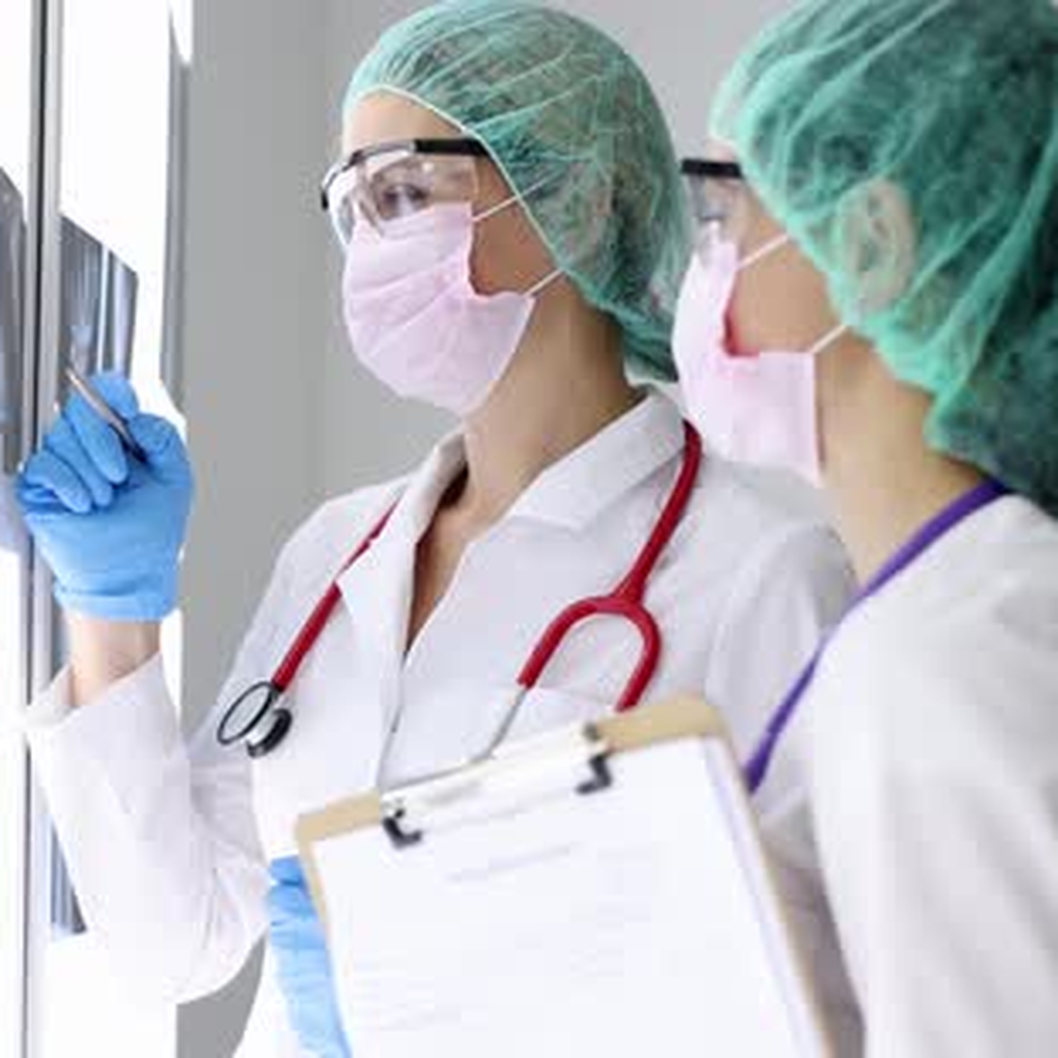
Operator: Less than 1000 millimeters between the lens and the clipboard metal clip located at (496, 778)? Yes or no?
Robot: No
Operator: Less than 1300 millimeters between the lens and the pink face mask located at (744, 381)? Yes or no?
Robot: No
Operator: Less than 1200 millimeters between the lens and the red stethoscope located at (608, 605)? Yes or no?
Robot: No
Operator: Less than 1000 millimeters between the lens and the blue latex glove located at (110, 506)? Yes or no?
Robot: No
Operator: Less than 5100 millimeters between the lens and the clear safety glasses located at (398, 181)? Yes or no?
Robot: Yes
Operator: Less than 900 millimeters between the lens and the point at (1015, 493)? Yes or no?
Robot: No
